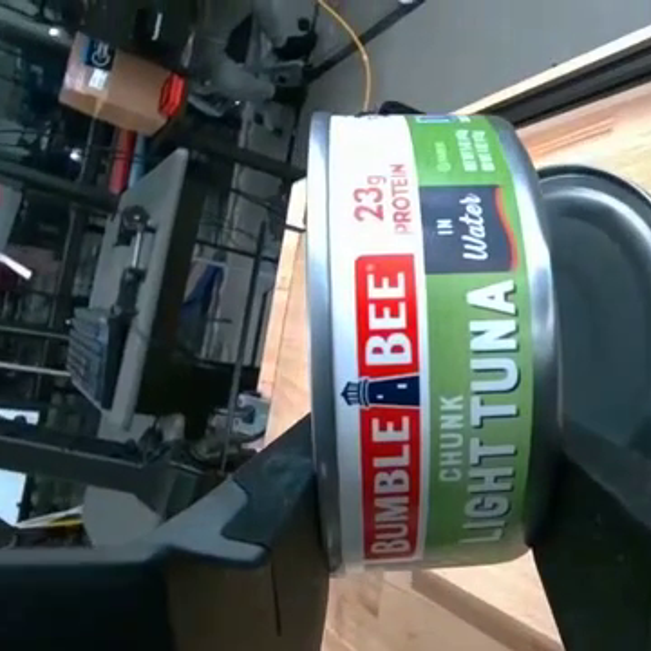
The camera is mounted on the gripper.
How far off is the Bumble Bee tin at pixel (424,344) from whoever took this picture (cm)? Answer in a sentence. The Bumble Bee tin at pixel (424,344) appears at a camera distance of 7.6 cm.
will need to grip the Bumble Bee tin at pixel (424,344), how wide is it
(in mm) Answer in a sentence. The physical width of the Bumble Bee tin at pixel (424,344) comes out to 32 mm.
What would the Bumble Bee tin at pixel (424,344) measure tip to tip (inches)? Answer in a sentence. The longest measurement of the Bumble Bee tin at pixel (424,344) is around 2.7 in.
